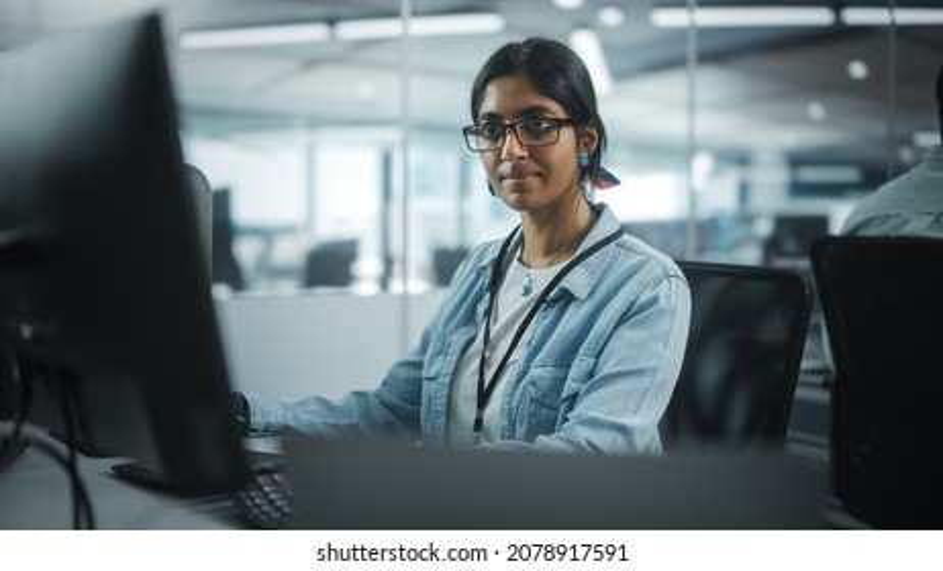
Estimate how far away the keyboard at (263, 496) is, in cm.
90.0
